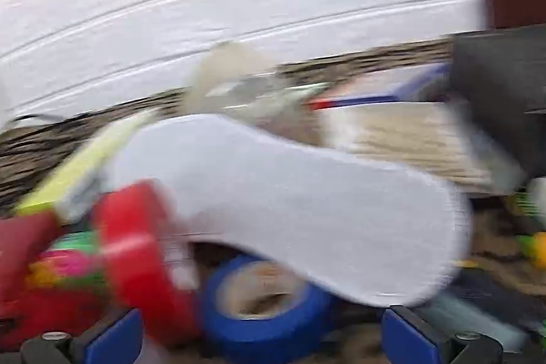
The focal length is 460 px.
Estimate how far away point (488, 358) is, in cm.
8.5
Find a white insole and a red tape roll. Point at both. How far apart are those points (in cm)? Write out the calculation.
White insole: at (379, 233), depth ≈ 17.4 cm
Red tape roll: at (149, 264), depth ≈ 15.9 cm
Offset in the image plane ≈ 8.6 cm
Depth offset = 17.4 - 15.9 = 1.5 cm
Distance = √(offset in the image plane² + depth offset²) = √(8.6² + 1.5²) = 8.7 cm
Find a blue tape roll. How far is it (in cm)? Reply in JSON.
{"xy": [271, 341], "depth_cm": 16.3}
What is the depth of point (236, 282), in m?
0.191
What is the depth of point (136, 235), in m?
0.160
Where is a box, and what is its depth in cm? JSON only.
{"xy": [543, 90], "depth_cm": 17.4}
